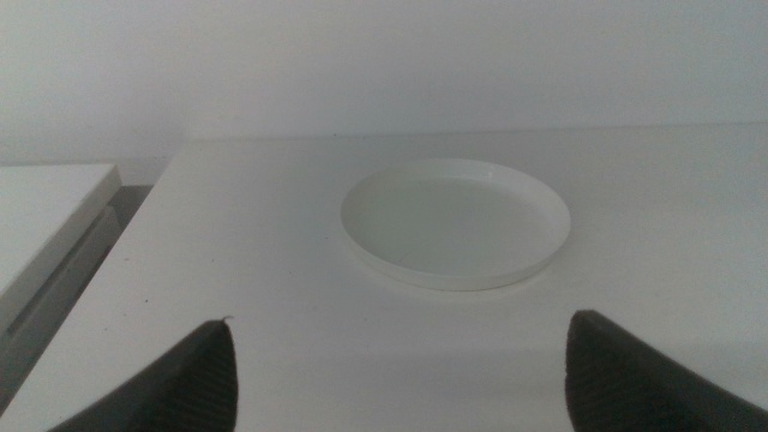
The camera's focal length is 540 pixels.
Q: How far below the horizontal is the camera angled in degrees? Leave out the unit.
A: 31
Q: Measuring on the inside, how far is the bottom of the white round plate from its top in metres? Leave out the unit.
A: 0.017
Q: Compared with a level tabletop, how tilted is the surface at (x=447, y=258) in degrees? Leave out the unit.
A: 1
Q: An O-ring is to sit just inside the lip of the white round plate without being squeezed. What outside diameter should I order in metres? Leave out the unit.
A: 0.172
